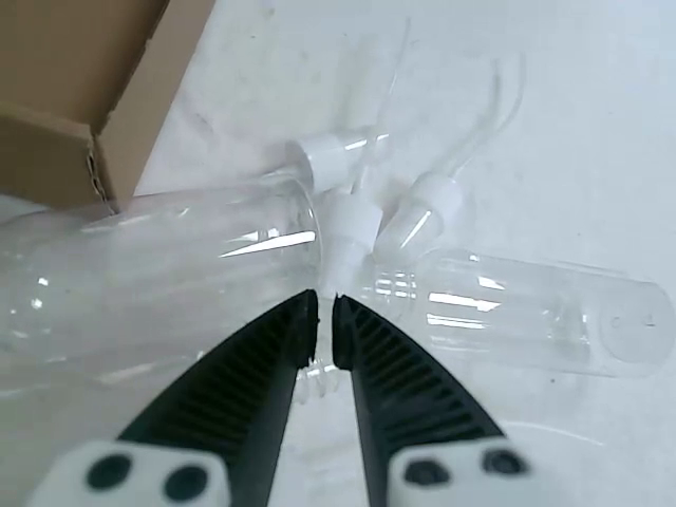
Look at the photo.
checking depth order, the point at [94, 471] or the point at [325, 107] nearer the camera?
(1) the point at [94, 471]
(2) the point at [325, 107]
1
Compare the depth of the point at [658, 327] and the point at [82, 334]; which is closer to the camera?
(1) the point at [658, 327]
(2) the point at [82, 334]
2
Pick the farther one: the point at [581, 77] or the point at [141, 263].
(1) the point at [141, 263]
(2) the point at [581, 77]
2
